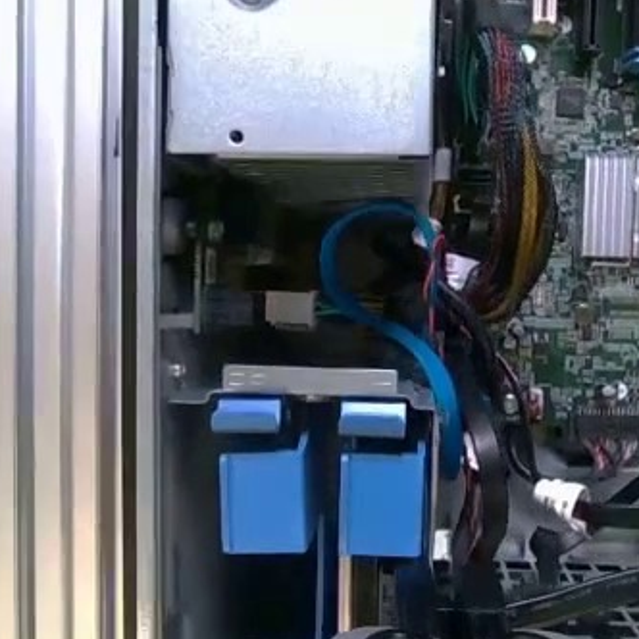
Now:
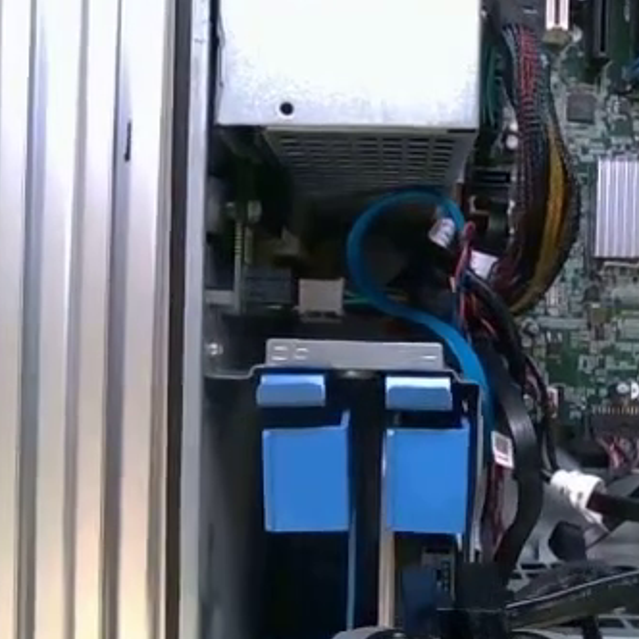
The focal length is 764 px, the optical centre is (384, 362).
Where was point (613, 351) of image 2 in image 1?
[600, 351]
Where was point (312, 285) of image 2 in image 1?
[282, 297]
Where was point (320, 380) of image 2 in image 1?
[276, 405]
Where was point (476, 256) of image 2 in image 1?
[455, 260]
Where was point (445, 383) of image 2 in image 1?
[400, 409]
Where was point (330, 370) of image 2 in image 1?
[286, 395]
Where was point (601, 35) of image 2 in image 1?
[591, 27]
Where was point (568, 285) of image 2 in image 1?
[556, 285]
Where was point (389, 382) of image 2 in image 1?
[345, 407]
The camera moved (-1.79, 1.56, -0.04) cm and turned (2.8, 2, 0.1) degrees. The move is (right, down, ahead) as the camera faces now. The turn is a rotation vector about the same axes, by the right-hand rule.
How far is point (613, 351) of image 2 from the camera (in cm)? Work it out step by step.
Same point in image 1: (600, 351)
Lens distortion: small
Corrected for the turn = (600, 351) rotated by (-2.8, -2, -0.1) degrees = (572, 388)
Parallax in x = 572 - 613 = -41 px
Pixels from centre = 572 - 384 = 188 px
Depth = (focal length * move right - pixels from centre * move ahead) / parallax = (764 * (-1.79) - 188 * (-0.04)) / (-41) = (-1367.56 - (-7.52)) / (-41) = -1360.04 / (-41) = 33.2 cm
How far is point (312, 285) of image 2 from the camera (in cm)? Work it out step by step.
Same point in image 1: (282, 297)
Lens distortion: small
Corrected for the turn = (282, 297) rotated by (-2.8, -2, -0.1) degrees = (255, 334)
Parallax in x = 255 - 312 = -57 px
Pixels from centre = 255 - 384 = -129 px
Depth = (focal length * move right - pixels from centre * move ahead) / parallax = (764 * (-1.79) - (-129) * (-0.04)) / (-57) = (-1367.56 - 5.16) / (-57) = -1372.72 / (-57) = 24.1 cm
